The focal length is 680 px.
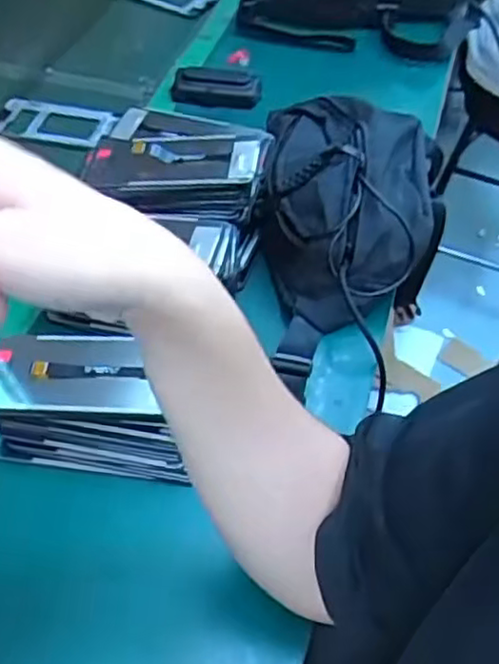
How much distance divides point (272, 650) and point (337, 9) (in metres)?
0.836

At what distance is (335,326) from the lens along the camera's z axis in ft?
2.075

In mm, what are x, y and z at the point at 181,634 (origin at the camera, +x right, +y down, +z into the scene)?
(-47, 212, 456)

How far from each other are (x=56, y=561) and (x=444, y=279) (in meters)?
1.506

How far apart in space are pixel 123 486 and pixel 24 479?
0.078 m

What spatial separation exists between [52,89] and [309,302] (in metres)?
0.514

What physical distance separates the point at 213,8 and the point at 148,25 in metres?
0.110

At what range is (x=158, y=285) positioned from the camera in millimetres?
294

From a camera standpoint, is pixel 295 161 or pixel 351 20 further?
pixel 351 20

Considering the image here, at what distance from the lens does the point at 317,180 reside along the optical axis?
0.633 meters

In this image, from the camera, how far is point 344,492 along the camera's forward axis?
0.389 meters

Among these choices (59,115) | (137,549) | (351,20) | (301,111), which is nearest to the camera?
(137,549)

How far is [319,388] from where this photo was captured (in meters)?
0.587

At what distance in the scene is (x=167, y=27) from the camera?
1.056 m

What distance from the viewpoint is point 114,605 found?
1.541ft

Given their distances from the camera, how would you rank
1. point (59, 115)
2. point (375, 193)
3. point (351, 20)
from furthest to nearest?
point (351, 20)
point (59, 115)
point (375, 193)

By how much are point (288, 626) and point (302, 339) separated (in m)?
0.247

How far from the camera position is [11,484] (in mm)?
513

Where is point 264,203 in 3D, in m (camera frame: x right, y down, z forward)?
(0.013, -0.118, 0.642)

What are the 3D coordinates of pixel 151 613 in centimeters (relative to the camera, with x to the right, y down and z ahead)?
(-7.0, 20.2, 46.8)

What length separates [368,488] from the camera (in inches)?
14.41

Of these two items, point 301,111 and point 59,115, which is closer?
point 301,111

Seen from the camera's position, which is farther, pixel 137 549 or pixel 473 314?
pixel 473 314
